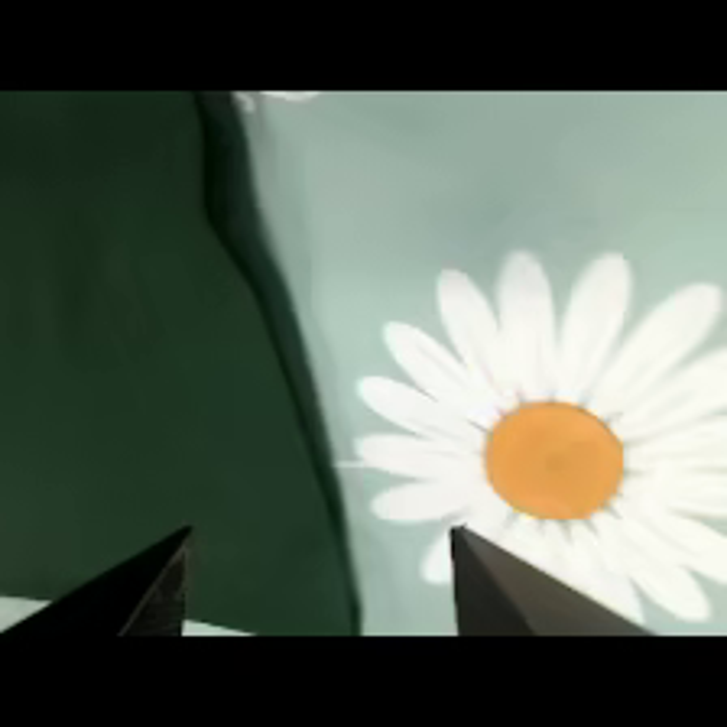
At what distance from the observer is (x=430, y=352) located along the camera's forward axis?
21.7 cm

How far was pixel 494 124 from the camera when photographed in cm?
18.2

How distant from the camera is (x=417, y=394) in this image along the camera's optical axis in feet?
0.740

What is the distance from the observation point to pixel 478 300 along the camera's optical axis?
203mm

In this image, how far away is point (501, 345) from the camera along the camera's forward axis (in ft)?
0.676

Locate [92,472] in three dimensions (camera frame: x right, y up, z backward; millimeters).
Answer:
(-94, -29, -314)

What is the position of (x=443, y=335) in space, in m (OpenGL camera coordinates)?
(0.036, 0.019, -0.213)

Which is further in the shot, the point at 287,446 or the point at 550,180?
the point at 287,446

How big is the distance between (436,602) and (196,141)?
0.566 ft

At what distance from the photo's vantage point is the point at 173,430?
281 millimetres

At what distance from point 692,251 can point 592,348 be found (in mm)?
34

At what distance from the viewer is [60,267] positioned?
26.9 centimetres

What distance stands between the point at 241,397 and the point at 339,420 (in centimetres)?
3.7

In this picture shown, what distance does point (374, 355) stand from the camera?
22.6cm

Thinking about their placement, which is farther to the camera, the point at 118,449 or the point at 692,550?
the point at 118,449

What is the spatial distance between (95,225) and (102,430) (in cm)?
8.6

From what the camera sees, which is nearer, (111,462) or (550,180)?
(550,180)

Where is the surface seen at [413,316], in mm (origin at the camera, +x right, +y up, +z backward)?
(28, 25, -214)

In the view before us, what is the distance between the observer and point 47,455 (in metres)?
0.323

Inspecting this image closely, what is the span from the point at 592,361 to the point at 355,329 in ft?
0.224

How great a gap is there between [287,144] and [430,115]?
0.138ft
